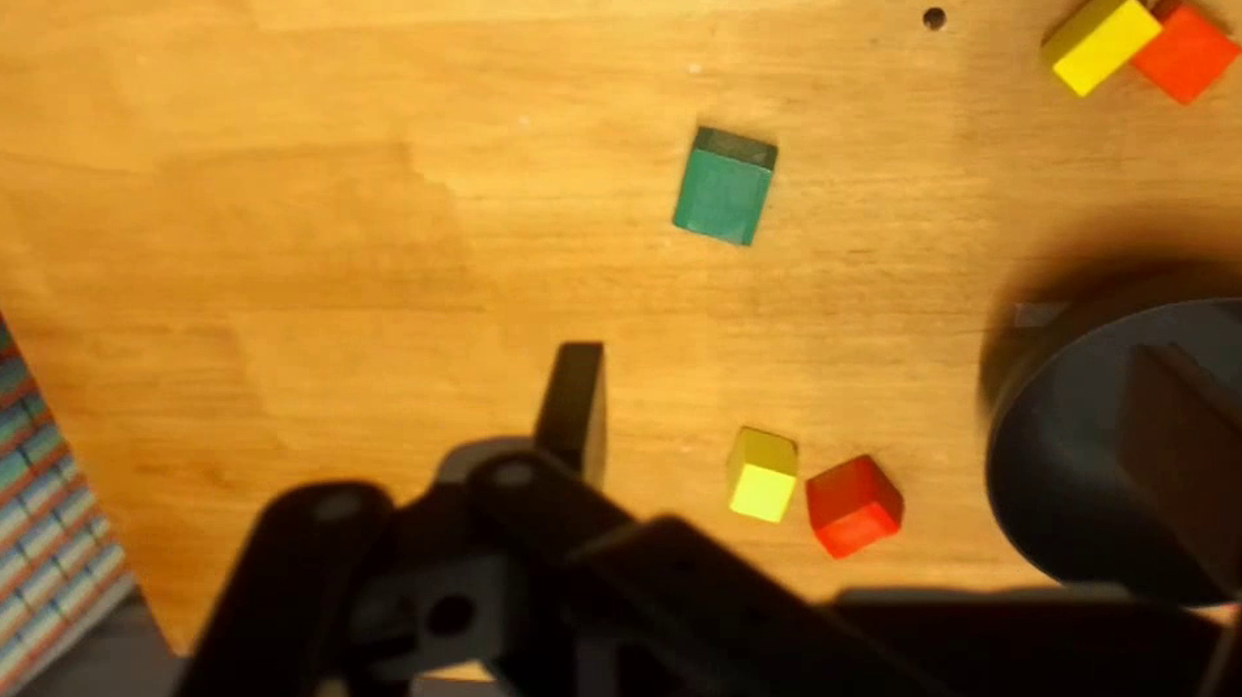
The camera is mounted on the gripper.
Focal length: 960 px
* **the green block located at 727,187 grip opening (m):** 0.04
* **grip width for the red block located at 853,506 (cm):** 5
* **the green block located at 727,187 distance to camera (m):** 0.41
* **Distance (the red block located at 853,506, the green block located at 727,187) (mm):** 187
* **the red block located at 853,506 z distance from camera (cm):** 49
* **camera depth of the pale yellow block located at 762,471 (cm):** 49
